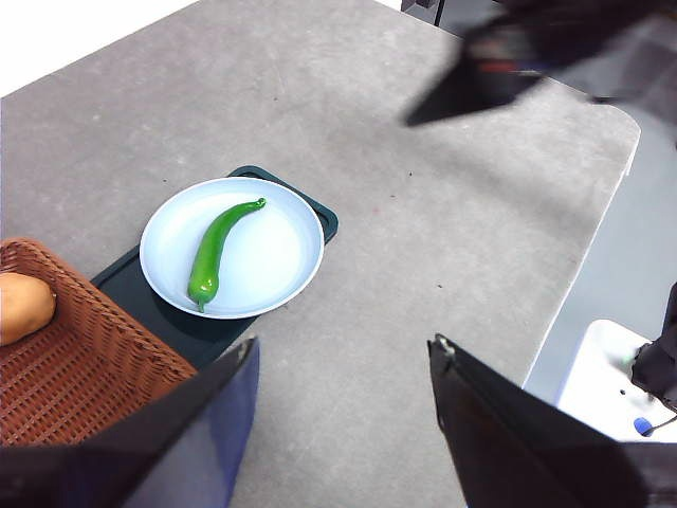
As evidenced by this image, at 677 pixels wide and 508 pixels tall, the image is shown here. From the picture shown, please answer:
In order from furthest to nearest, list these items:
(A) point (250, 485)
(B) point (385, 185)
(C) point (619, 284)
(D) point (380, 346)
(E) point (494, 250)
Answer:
(C) point (619, 284)
(B) point (385, 185)
(E) point (494, 250)
(D) point (380, 346)
(A) point (250, 485)

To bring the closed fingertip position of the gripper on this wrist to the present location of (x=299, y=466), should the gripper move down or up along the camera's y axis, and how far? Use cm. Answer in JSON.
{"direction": "down", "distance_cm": 16.5}

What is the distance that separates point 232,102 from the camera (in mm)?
728

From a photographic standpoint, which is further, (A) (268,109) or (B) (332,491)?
(A) (268,109)

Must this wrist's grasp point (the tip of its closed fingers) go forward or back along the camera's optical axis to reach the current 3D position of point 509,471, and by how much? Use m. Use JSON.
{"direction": "back", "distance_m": 0.047}

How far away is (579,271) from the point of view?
608mm

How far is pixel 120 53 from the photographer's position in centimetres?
76.6

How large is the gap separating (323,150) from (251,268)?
22.8 cm

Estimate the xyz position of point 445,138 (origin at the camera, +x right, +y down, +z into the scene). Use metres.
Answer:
(0.151, -0.178, 0.733)

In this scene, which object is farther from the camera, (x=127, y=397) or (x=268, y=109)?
(x=268, y=109)

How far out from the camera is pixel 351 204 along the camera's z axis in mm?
633

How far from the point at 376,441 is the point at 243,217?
0.997 ft

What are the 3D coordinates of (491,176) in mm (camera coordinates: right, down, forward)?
(209, -113, 694)

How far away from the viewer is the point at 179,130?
0.679m

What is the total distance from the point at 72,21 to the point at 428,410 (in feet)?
2.389

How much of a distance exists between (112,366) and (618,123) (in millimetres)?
823

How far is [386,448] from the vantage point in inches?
17.88

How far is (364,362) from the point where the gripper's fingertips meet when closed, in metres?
0.380

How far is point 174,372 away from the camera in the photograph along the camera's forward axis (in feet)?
1.355

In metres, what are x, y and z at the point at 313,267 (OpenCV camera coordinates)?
(-0.037, 0.014, 0.536)

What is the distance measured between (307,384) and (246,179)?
269 mm

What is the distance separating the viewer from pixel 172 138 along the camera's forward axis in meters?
0.669

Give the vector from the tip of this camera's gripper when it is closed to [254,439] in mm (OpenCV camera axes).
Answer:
(-85, 144, 313)

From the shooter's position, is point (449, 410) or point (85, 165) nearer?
point (449, 410)

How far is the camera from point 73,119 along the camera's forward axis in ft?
2.192

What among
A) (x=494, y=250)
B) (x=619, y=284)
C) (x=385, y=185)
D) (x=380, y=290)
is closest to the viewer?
(x=380, y=290)

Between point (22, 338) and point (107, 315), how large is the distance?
0.345ft
